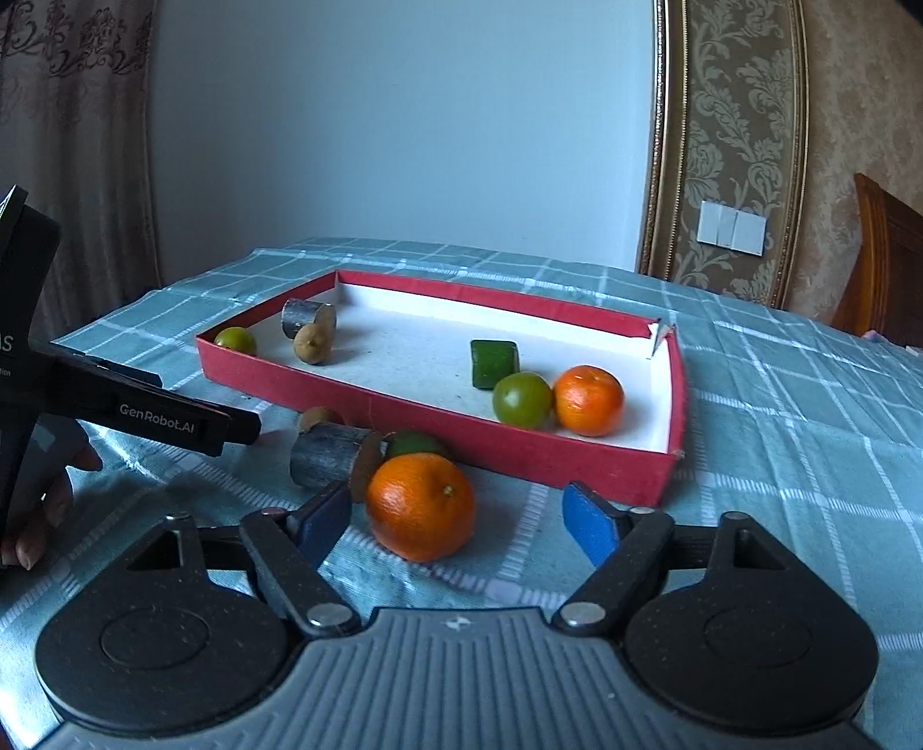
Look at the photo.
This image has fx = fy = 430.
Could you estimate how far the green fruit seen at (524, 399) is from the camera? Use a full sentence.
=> Measured from the camera, the green fruit seen at (524, 399) is 23.6 centimeters away.
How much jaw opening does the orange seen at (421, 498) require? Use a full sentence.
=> The orange seen at (421, 498) has a width of 4.1 centimeters.
